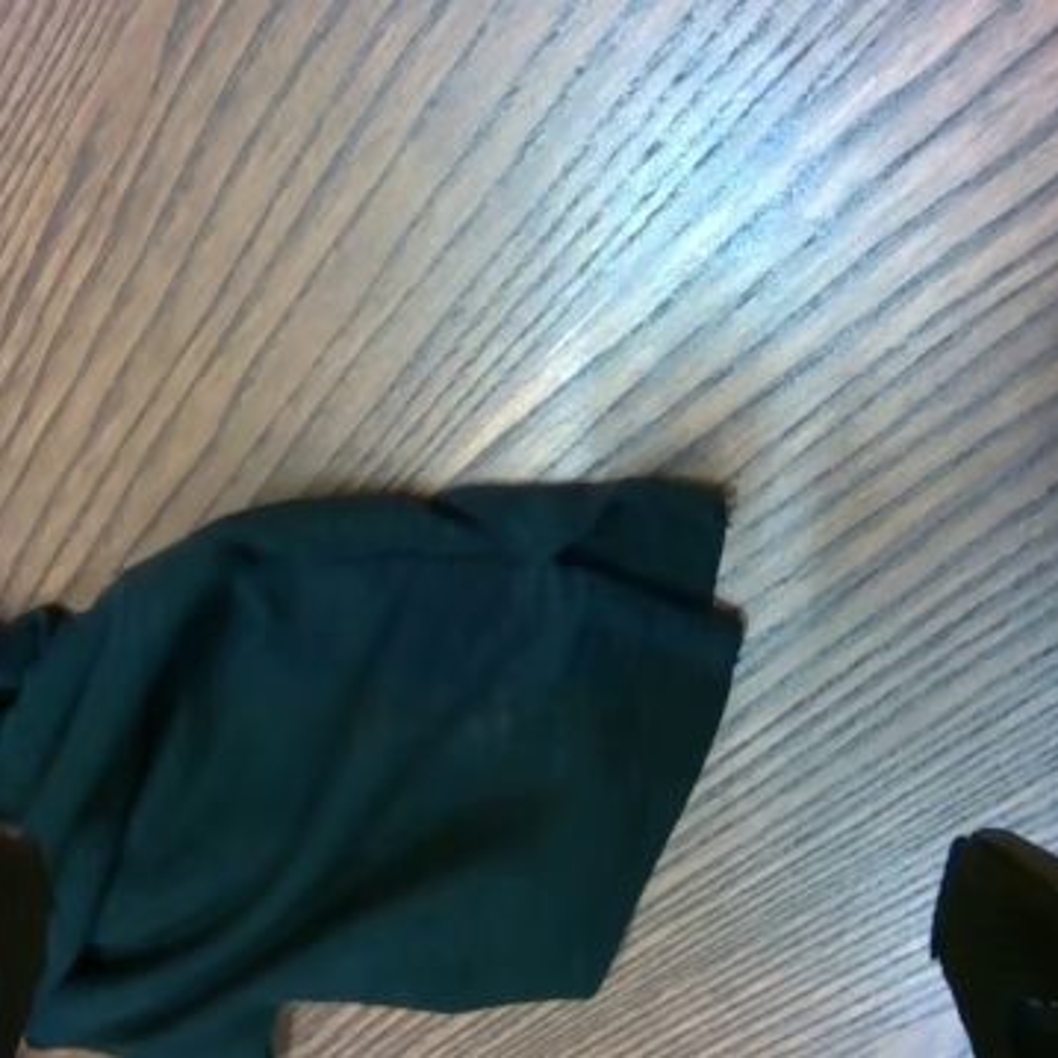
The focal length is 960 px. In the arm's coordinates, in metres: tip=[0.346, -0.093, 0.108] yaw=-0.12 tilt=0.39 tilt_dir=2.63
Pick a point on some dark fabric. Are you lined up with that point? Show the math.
Dark fabric: at (340, 755)
Where the gripper would land: (691, 548)
Gap right in the picture ≈ -0.080 m
Gap up in the picture ≈ -0.060 m
Picture right, in the arm's axes = (cos(yaw), sin(yaw)) = (cos(-0.12), sin(-0.12)) = (0.993, -0.120)
Picture up, in the arm's axes = (-sin(yaw), cos(yaw)) = (0.120, 0.993)
Move = gap right × picture right + gap up × picture up = -0.080 × (0.993, -0.120) + (-0.060) × (0.120, 0.993) = (-0.087, -0.050) m
New position = tip + move = (0.346, -0.093) + (-0.087, -0.050) = (0.259, -0.143) m
Distance to move = √((-0.087)² + (-0.050)²) = 0.100 m
Lined up (within 0.02 m)? 0.100 ≥ 0.02, so no
